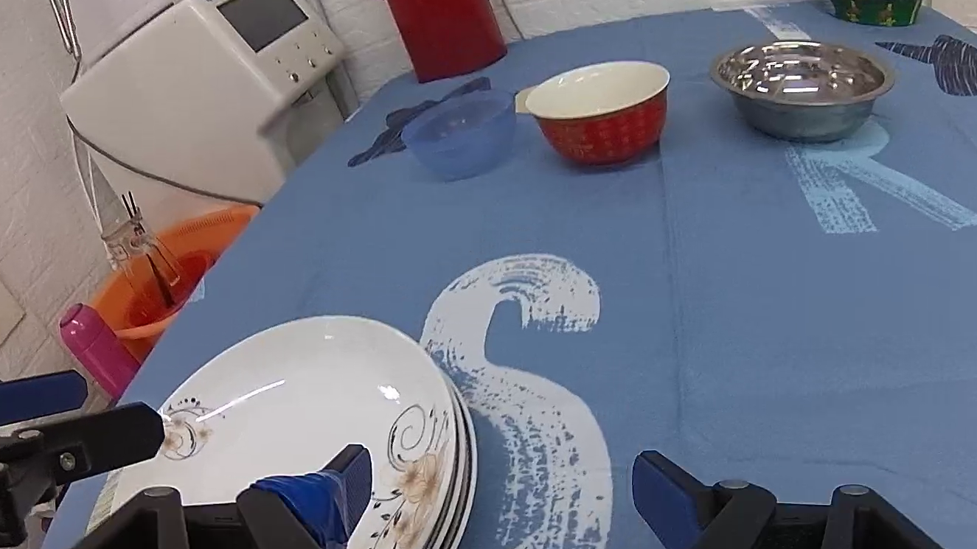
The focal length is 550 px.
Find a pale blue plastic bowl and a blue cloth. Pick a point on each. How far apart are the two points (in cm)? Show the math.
Pale blue plastic bowl: at (461, 138), depth ~ 41.0 cm
Blue cloth: at (878, 311), depth ~ 22.6 cm
Offset in the image plane ~ 25.8 cm
Depth offset = 41.0 - 22.6 = 18.4 cm
Total distance = sqrt(offset in the image plane**2 + depth offset**2) = sqrt(25.8**2 + 18.4**2) = 31.7 cm
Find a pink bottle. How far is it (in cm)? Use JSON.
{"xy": [88, 337], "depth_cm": 55.2}
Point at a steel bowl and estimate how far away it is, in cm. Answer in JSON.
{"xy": [817, 88], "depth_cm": 36.4}
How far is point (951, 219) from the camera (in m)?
0.249
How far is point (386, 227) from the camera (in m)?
0.429
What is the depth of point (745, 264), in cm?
27.8
